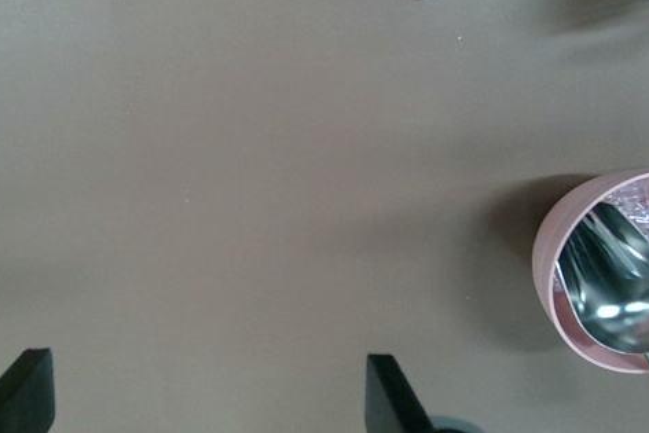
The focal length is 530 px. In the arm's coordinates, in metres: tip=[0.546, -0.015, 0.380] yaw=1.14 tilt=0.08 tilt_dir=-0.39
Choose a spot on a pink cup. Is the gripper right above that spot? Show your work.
Pink cup: at (550, 243)
Going straight down, the gripper lands at: (233, 157)
Error right in the image ≈ 0.294 m
Error up in the image ≈ -0.075 m
Image right, in the arm's axes = (cos(yaw), sin(yaw)) = (cos(1.14), sin(1.14)) = (0.418, 0.909)
Image up, in the arm's axes = (-sin(yaw), cos(yaw)) = (-0.909, 0.418)
Move = error right * image right + error up * image up = 0.294 * (0.418, 0.909) + (-0.075) * (-0.909, 0.418) = (0.191, 0.236) m
Goal = tip + move = (0.546, -0.015) + (0.191, 0.236) = (0.737, 0.221) m
Distance to move = sqrt(0.191^2 + 0.236^2) = 0.304 m
Lined up (within 0.02 m)? 0.304 >= 0.02, so no
